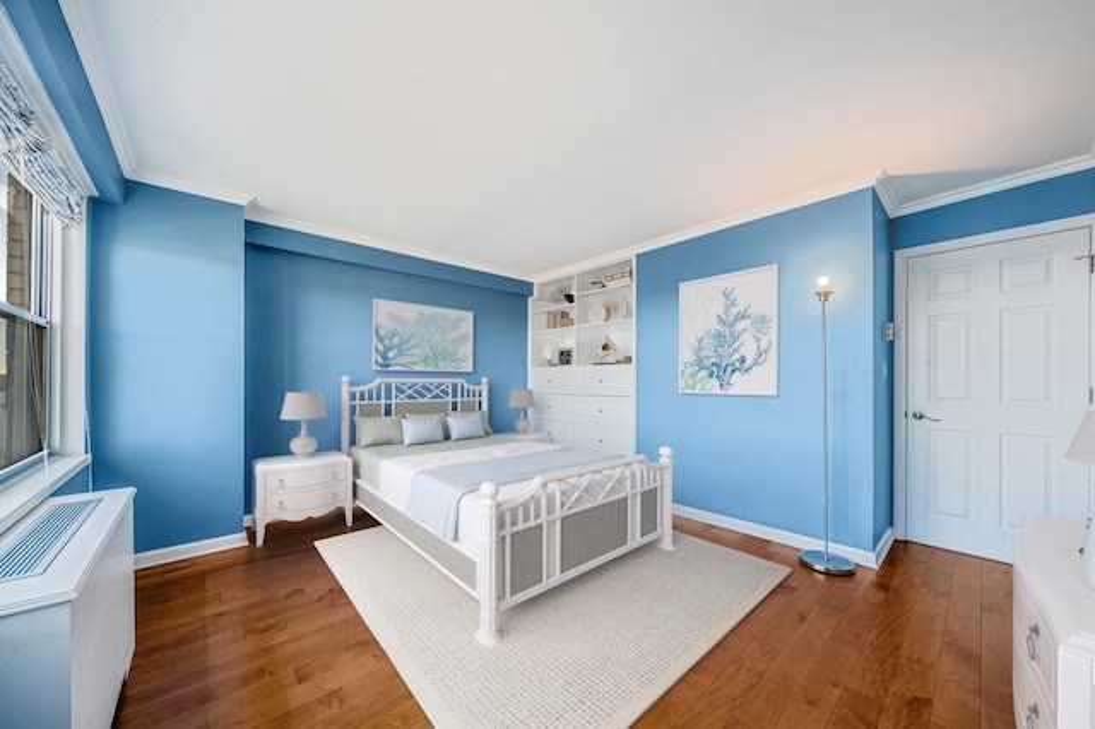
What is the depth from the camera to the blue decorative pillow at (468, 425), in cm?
425.4
